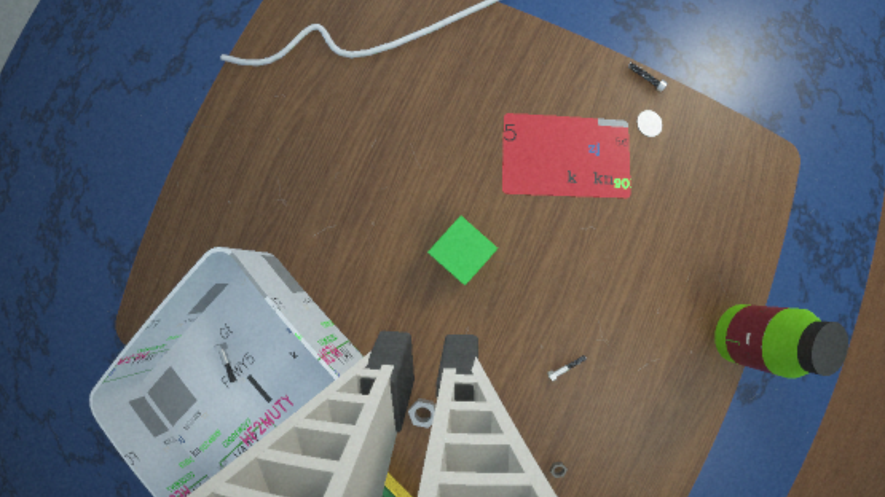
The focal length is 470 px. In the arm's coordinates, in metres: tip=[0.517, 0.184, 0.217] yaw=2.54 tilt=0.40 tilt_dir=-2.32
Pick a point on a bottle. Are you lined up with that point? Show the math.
Bottle: pixel (780, 341)
Going straight down, the gripper lands at: (445, 317)
Offset right in the image ≈ 0.187 m
Offset up in the image ≈ -0.013 m
Image right, in the arm's axes = (cos(yaw), sin(yaw)) = (cos(2.54), sin(2.54)) = (-0.824, 0.566)
Image up, in the arm's axes = (-sin(yaw), cos(yaw)) = (-0.566, -0.824)
Move = offset right * image right + offset up * image up = 0.187 * (-0.824, 0.566) + (-0.013) * (-0.566, -0.824) = (-0.147, 0.117) m
New position = tip + move = (0.517, 0.184) + (-0.147, 0.117) = (0.370, 0.301) m
Length of the move = sqrt((-0.147)^2 + 0.117^2) = 0.188 m
Lined up (within 0.02 m)? 0.188 >= 0.02, so no
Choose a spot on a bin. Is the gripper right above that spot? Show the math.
Bin: pixel (188, 384)
Going straight down, the gripper lands at: (445, 317)
Offset right in the image ≈ -0.180 m
Offset up in the image ≈ -0.064 m
Image right, in the arm's axes = (cos(yaw), sin(yaw)) = (cos(2.54), sin(2.54)) = (-0.824, 0.566)
Image up, in the arm's axes = (-sin(yaw), cos(yaw)) = (-0.566, -0.824)
Move = offset right * image right + offset up * image up = -0.180 * (-0.824, 0.566) + (-0.064) * (-0.566, -0.824) = (0.185, -0.049) m
New position = tip + move = (0.517, 0.184) + (0.185, -0.049) = (0.702, 0.135) m
Length of the move = sqrt(0.185^2 + (-0.049)^2) = 0.191 m
Lined up (within 0.02 m)? 0.191 >= 0.02, so no
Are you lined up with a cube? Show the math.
Cube: pixel (463, 250)
Going straight down, the gripper lands at: (445, 317)
Offset right in the image ≈ 0.011 m
Offset up in the image ≈ 0.041 m
Image right, in the arm's axes = (cos(yaw), sin(yaw)) = (cos(2.54), sin(2.54)) = (-0.824, 0.566)
Image up, in the arm's axes = (-sin(yaw), cos(yaw)) = (-0.566, -0.824)
Move = offset right * image right + offset up * image up = 0.011 * (-0.824, 0.566) + 0.041 * (-0.566, -0.824) = (-0.032, -0.028) m
New position = tip + move = (0.517, 0.184) + (-0.032, -0.028) = (0.485, 0.156) m
Length of the move = sqrt((-0.032)^2 + (-0.028)^2) = 0.043 m
Lined up (within 0.02 m)? 0.043 >= 0.02, so no
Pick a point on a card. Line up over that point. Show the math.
Card: pixel (565, 156)
Going straight down, the gripper lands at: (445, 317)
Offset right in the image ≈ 0.075 m
Offset up in the image ≈ 0.105 m
Image right, in the arm's axes = (cos(yaw), sin(yaw)) = (cos(2.54), sin(2.54)) = (-0.824, 0.566)
Image up, in the arm's axes = (-sin(yaw), cos(yaw)) = (-0.566, -0.824)
Move = offset right * image right + offset up * image up = 0.075 * (-0.824, 0.566) + 0.105 * (-0.566, -0.824) = (-0.121, -0.044) m
New position = tip + move = (0.517, 0.184) + (-0.121, -0.044) = (0.396, 0.140) m
Length of the move = sqrt((-0.121)^2 + (-0.044)^2) = 0.129 m
Lined up to begin with (within 0.02 m)? 0.129 >= 0.02, so no
